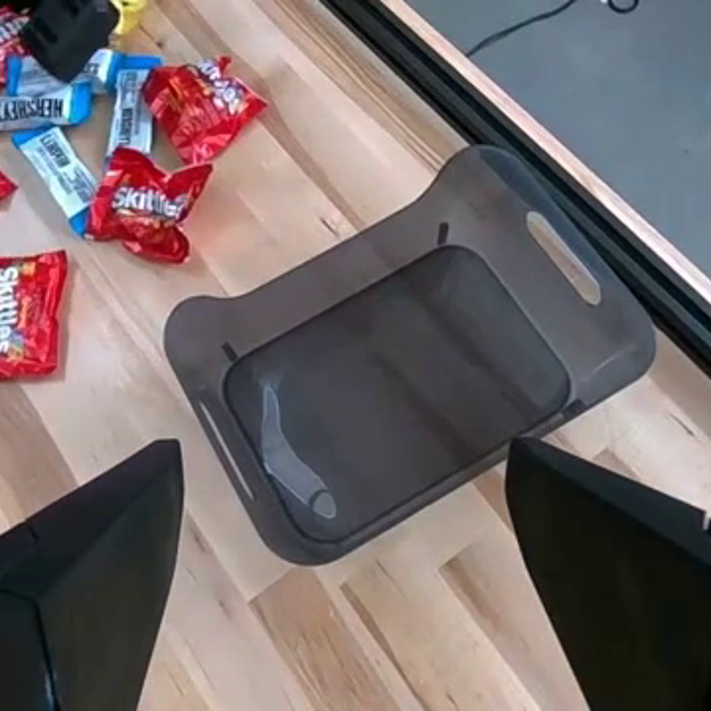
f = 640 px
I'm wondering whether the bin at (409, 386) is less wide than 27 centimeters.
yes
